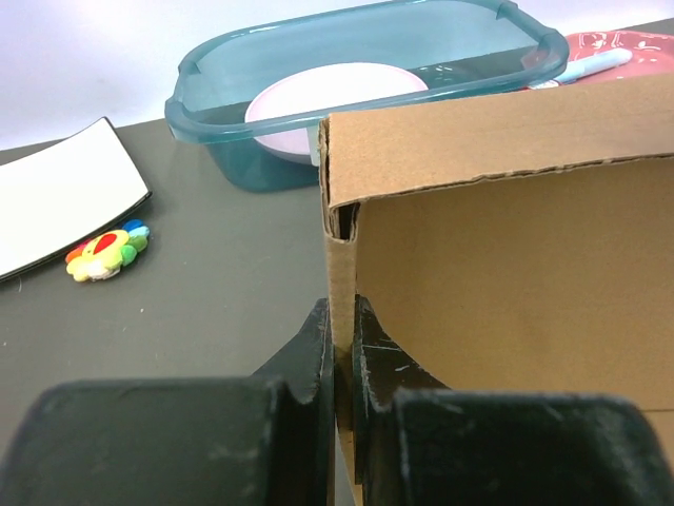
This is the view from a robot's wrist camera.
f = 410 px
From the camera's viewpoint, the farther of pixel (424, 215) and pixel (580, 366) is pixel (580, 366).
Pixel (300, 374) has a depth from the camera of 3.1 inches.
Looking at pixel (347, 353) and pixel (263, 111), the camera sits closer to pixel (347, 353).
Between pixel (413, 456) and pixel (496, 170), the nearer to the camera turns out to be pixel (413, 456).
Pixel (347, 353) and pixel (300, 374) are 0.9 inches apart.
